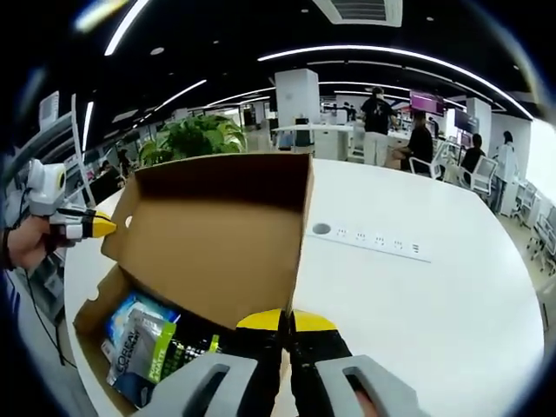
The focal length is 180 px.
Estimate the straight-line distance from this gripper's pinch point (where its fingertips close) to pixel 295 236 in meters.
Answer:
0.06

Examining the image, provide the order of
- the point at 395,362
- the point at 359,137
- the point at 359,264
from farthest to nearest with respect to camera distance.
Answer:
the point at 359,137, the point at 359,264, the point at 395,362

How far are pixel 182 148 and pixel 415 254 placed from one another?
639 mm

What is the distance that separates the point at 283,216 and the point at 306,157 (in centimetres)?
6.1

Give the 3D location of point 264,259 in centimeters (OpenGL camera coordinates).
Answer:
(-1.9, -3.2, -16.5)

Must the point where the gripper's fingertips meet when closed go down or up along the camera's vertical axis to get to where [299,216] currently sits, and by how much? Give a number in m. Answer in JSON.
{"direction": "up", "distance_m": 0.063}

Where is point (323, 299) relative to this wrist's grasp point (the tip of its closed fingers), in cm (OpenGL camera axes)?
(4.5, -5.5, -12.4)

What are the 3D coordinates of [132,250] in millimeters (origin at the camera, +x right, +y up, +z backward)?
(-231, -40, -205)

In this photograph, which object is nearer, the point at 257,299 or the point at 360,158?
the point at 257,299

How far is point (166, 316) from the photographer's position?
16.1cm

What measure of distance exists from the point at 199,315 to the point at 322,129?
3.04 metres

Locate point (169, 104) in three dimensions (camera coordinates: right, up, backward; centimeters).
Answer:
(-380.4, 394.4, -419.4)

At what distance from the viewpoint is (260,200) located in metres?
0.19

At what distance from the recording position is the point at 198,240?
189mm

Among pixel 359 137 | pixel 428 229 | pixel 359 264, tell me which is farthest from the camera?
pixel 359 137

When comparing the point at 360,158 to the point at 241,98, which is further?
the point at 241,98

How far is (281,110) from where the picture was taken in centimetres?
455.7

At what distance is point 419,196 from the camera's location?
50.6cm

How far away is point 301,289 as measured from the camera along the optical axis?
271mm

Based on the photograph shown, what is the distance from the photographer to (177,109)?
4401mm

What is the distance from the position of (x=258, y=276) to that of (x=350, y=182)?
563 mm

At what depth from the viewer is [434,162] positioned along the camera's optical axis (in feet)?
5.48

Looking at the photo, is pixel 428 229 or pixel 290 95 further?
pixel 290 95

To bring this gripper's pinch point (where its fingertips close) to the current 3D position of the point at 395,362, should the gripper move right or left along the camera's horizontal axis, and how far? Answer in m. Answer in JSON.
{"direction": "right", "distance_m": 0.126}

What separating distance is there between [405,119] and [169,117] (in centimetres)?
741.7

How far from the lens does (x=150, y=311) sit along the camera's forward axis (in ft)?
0.59

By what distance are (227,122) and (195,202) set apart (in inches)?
16.75
